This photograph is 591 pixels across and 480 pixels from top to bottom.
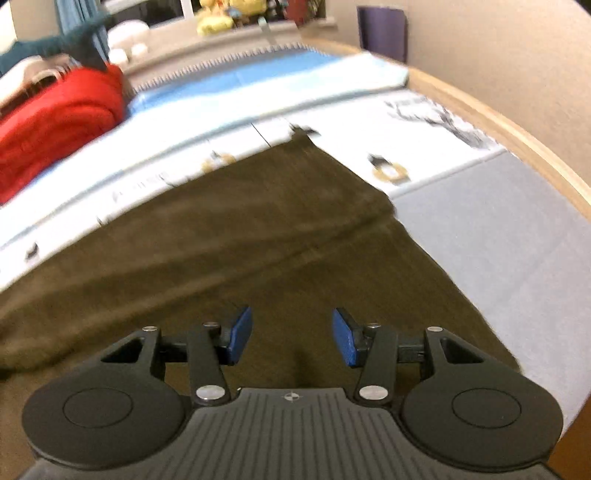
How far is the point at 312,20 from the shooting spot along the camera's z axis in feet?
3.555

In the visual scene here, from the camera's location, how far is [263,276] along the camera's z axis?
302 millimetres

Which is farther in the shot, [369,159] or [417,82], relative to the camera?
[417,82]

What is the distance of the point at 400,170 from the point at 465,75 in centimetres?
91.2

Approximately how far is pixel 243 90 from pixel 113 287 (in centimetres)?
66.1

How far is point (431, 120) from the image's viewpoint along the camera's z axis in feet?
1.701

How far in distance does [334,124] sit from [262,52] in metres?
0.916

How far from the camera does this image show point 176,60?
0.983 metres

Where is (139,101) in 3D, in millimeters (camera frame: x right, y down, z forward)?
(-539, -528, 776)

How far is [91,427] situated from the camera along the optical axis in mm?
37

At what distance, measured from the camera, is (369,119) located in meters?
0.534

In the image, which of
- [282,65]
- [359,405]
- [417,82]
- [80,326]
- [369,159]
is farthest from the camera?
[282,65]

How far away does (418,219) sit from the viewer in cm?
34.9

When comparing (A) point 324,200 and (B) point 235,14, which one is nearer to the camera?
(A) point 324,200

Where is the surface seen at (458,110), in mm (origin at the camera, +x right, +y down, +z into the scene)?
(410, -343, 527)

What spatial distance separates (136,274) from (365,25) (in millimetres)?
1372

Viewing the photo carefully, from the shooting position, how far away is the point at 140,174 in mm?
510

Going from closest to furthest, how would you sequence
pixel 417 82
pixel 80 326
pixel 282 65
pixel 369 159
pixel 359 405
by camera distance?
pixel 359 405 → pixel 80 326 → pixel 369 159 → pixel 417 82 → pixel 282 65

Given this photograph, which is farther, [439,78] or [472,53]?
[439,78]

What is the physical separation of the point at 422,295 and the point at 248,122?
517mm

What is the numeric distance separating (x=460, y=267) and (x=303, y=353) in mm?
212

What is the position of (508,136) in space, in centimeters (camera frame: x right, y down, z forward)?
(47.2, -24.6, 42.6)

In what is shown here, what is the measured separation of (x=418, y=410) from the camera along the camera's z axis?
0.049m
